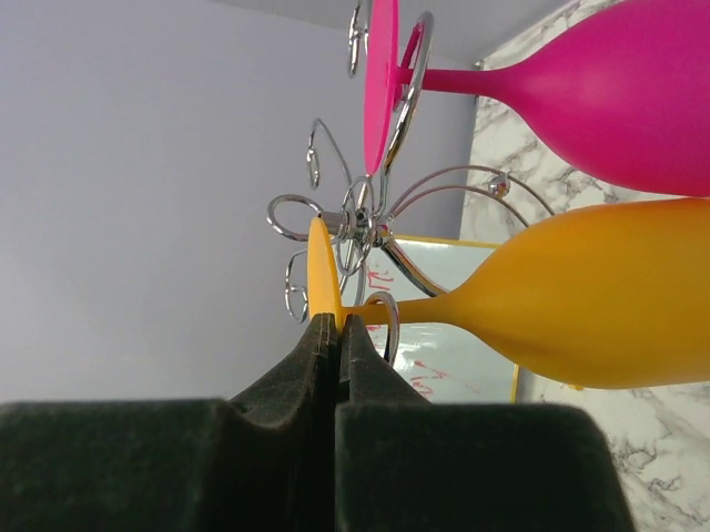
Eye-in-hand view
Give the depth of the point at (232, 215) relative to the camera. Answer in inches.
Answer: 27.1in
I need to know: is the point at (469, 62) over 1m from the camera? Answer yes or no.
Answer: no
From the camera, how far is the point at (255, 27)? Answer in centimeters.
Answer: 66.9cm
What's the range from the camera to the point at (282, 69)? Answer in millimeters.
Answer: 688mm
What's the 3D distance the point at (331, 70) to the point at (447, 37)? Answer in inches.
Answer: 7.7in
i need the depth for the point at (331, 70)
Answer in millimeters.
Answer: 711mm
